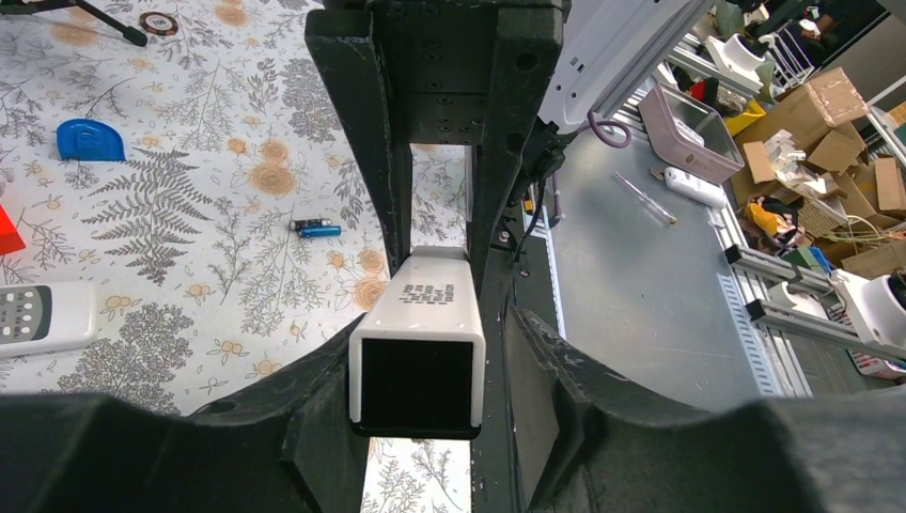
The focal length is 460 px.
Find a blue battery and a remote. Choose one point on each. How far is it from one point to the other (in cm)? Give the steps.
Blue battery: pixel (310, 232), depth: about 48.0 cm
Remote: pixel (48, 312), depth: about 34.0 cm
Gap across the image: about 16.7 cm
Depth gap = 48.0 - 34.0 = 14.0 cm
Distance = sqrt(gap across the image^2 + depth gap^2) = sqrt(16.7^2 + 14.0^2) = 21.8 cm
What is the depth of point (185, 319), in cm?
39.3
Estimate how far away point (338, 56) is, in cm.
14.4
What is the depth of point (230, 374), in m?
0.39
